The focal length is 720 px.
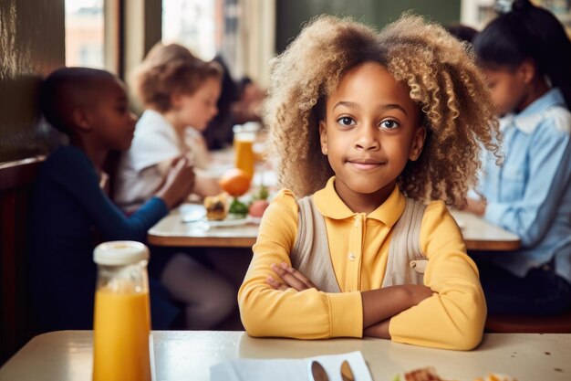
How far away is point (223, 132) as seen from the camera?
17.8ft

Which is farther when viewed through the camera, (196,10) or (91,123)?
(196,10)

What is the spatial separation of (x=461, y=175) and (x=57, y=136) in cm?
136

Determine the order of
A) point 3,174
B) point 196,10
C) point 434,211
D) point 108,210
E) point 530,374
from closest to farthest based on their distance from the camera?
point 530,374, point 434,211, point 3,174, point 108,210, point 196,10

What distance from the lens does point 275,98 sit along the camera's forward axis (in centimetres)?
164

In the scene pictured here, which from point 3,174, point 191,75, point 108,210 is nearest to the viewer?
point 3,174

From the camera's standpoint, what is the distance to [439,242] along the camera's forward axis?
1416mm

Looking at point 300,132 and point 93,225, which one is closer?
point 300,132

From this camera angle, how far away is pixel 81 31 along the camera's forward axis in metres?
3.34

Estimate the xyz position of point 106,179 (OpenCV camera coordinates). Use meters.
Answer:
(-0.72, -0.04, 2.87)

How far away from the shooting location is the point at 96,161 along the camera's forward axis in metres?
2.44

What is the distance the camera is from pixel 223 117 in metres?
5.21

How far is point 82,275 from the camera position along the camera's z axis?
218 cm

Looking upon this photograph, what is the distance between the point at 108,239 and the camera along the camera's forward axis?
2.21 m

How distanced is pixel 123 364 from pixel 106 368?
2 cm

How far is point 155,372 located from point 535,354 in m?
0.61

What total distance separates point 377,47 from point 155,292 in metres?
1.26

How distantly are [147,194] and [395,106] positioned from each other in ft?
5.51

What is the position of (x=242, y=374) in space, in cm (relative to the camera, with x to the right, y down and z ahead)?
(-6, 27, 104)

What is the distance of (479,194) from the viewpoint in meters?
1.62

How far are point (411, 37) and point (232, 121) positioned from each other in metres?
4.28

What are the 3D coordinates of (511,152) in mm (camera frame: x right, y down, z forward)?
(805, -137, 2559)

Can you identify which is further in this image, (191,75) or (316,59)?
(191,75)
